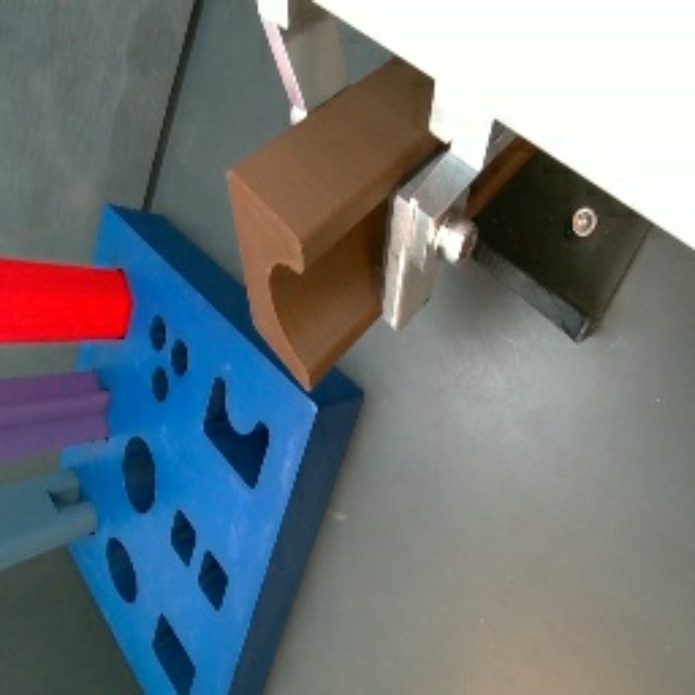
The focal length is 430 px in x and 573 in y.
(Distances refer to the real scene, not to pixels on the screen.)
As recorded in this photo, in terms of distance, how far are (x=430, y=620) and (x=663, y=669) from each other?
0.352 ft

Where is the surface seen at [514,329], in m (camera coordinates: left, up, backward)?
(-0.088, 0.008, -0.213)

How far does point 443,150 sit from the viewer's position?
121mm

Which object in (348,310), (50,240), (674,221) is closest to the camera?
(674,221)

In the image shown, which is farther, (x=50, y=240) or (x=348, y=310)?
(x=50, y=240)

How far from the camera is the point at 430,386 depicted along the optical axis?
239 millimetres

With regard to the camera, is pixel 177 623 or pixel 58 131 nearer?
pixel 177 623

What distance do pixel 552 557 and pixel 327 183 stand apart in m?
0.182

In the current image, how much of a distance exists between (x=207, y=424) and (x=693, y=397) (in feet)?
0.825

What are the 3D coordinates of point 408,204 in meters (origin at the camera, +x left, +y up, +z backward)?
(-0.017, 0.028, -0.107)

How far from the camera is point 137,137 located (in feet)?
1.145

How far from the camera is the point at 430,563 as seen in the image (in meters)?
0.241

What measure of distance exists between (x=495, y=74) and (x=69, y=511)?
1.247ft

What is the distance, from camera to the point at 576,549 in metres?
0.200

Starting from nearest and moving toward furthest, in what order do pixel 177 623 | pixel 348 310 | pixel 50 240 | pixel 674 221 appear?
pixel 674 221 → pixel 348 310 → pixel 177 623 → pixel 50 240

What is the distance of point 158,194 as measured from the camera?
0.369m

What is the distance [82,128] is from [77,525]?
239 mm

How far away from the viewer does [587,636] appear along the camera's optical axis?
7.83 inches

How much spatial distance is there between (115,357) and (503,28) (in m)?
0.325

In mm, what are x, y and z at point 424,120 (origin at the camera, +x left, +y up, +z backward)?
(-24, 49, -119)

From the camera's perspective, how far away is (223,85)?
0.320 metres

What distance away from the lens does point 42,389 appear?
0.300 meters

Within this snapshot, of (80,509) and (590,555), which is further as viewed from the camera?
(80,509)
